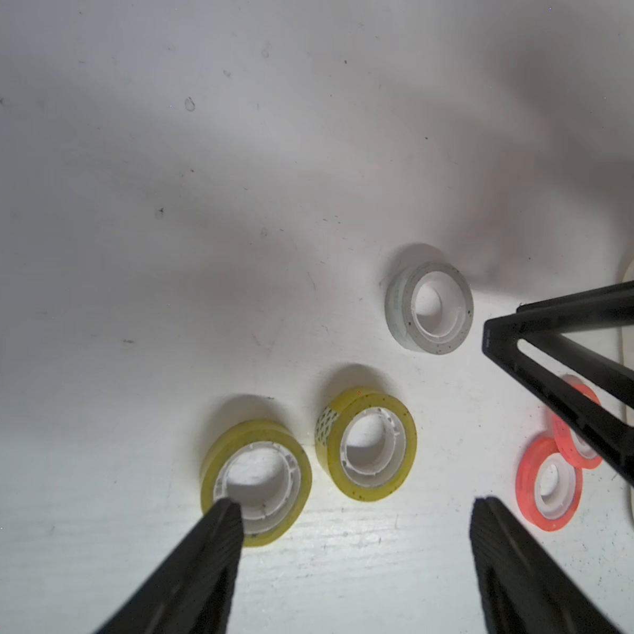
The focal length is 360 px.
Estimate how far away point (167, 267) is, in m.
0.152
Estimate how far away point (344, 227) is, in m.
0.185
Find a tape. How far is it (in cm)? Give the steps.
Pixel: (366, 467)
Edges: (335, 398), (400, 485)
Size in pixels = √((400 − 335)² + (485 − 398)²) = 109 px
True size ≈ 5.1 cm
Distance = focal length × true size / size in pixels = 360 × 5.1 / 109 = 16.8 cm
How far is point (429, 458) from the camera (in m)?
0.203
